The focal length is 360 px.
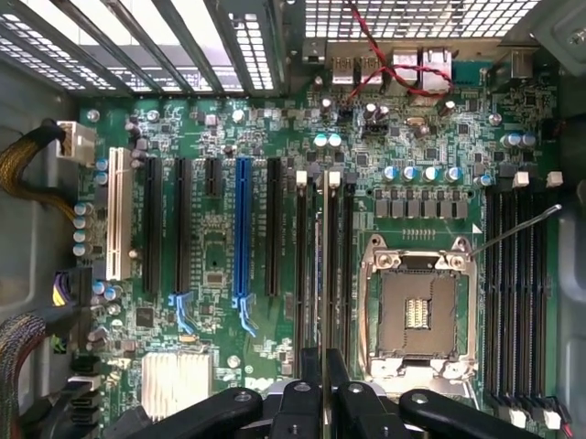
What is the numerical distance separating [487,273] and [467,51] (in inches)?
5.53

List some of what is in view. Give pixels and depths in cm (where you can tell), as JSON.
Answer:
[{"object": "bare CPU socket", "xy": [417, 311], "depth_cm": 23.7}, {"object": "ram", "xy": [325, 275]}]

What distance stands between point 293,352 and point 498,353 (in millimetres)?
136

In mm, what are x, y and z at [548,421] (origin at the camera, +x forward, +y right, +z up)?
(217, 156, -120)

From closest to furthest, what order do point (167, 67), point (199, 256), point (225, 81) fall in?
point (167, 67)
point (225, 81)
point (199, 256)

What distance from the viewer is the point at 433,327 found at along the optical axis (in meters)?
0.237

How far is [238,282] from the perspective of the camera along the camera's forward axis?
0.232m

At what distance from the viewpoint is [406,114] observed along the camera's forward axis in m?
0.240

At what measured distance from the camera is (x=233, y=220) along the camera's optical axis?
0.244 metres

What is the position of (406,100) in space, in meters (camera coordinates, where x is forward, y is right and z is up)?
(0.240, 0.077, 0.083)

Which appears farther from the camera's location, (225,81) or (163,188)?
(163,188)

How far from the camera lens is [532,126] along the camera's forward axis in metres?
0.237

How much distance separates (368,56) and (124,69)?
5.71 inches

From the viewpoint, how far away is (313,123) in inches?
9.55

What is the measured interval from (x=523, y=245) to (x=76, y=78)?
0.298 m

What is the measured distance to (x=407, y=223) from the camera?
0.239m

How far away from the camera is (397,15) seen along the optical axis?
7.15 inches

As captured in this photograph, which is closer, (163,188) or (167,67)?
(167,67)
